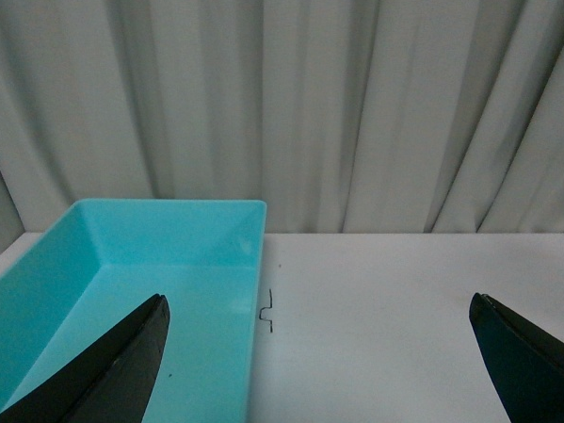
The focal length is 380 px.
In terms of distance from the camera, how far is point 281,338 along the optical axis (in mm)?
423

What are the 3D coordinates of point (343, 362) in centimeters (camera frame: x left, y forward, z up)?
(-6.6, 39.8, -16.1)

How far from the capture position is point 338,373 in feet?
1.266

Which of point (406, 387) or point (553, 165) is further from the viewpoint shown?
point (553, 165)

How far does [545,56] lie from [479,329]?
519 mm

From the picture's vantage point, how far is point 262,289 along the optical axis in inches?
19.31

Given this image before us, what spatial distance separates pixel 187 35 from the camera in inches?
17.26

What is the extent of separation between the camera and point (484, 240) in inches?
23.54

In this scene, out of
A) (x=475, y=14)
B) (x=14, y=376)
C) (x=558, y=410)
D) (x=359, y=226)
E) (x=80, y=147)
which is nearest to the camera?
(x=558, y=410)

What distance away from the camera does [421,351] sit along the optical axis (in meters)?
0.411

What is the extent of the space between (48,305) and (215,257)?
0.202 metres

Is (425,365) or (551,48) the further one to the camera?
(551,48)

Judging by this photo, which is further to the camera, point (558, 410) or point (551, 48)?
point (551, 48)

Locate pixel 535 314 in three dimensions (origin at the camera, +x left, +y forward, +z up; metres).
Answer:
(-0.317, 0.465, -0.128)

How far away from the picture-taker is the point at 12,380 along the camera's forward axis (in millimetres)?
352

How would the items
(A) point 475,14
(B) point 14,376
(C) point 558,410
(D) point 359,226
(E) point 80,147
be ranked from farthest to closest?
(D) point 359,226, (E) point 80,147, (A) point 475,14, (B) point 14,376, (C) point 558,410

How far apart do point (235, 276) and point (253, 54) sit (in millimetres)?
284

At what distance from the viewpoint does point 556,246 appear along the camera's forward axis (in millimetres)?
587

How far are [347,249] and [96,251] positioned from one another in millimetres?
358

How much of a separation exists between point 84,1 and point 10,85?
143 millimetres

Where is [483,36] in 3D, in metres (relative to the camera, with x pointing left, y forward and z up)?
(-0.244, 0.455, 0.212)

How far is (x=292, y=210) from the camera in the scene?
0.580m

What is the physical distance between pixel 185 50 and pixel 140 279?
0.296 meters
